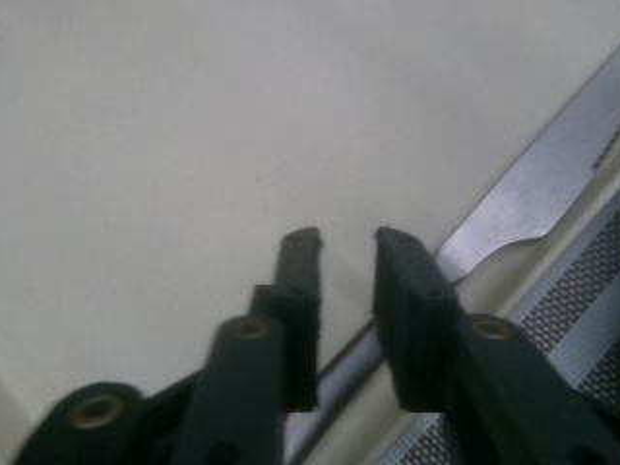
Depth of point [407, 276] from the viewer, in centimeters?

Approximately 8.0 centimeters.

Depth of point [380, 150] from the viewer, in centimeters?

Approximately 14.2 centimeters.

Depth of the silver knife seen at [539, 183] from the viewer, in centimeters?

Approximately 12.9 centimeters.

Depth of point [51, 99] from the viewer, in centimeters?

Approximately 16.6 centimeters.

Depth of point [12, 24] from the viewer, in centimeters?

Approximately 17.5 centimeters.

